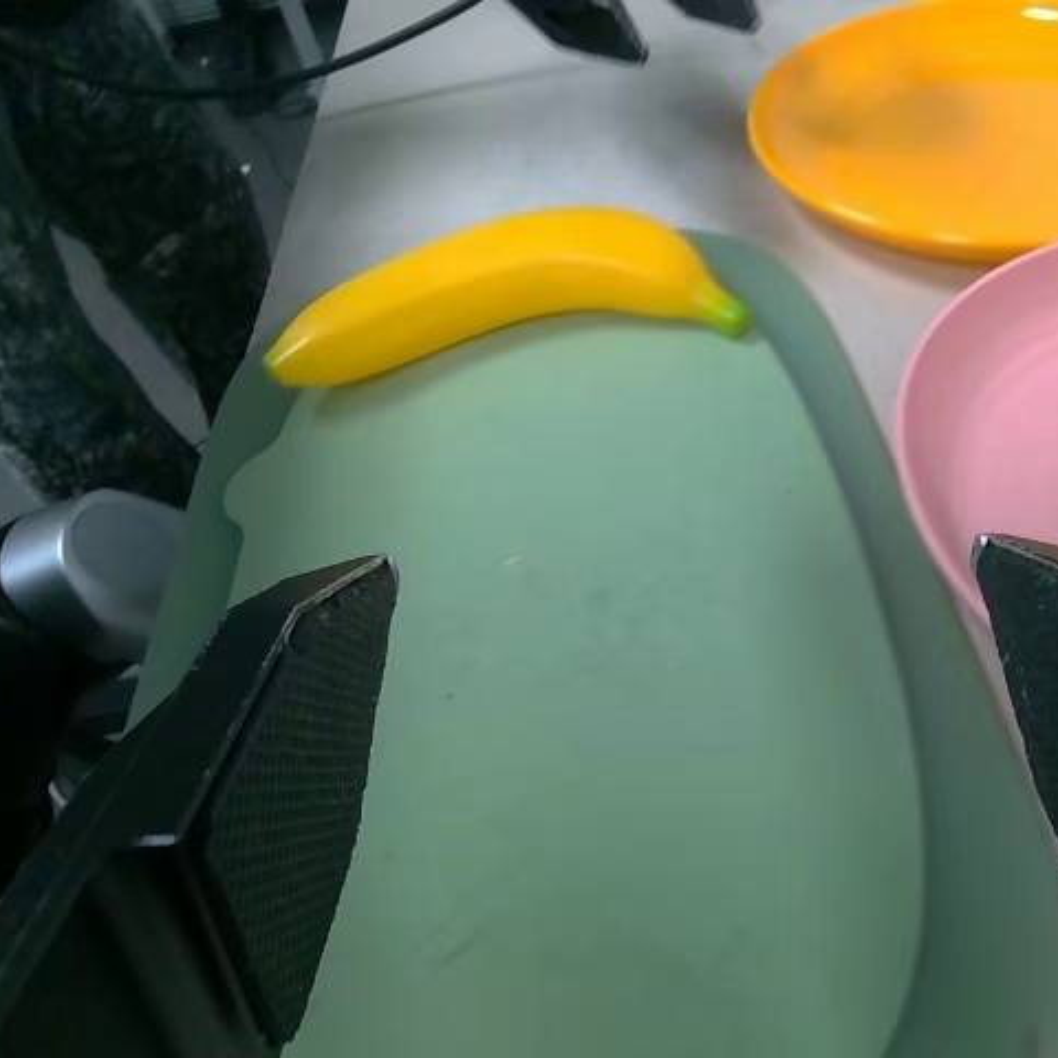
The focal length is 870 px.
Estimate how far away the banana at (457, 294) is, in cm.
29.1
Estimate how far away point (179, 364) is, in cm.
90.9
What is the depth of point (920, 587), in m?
0.220
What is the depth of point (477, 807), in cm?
20.1
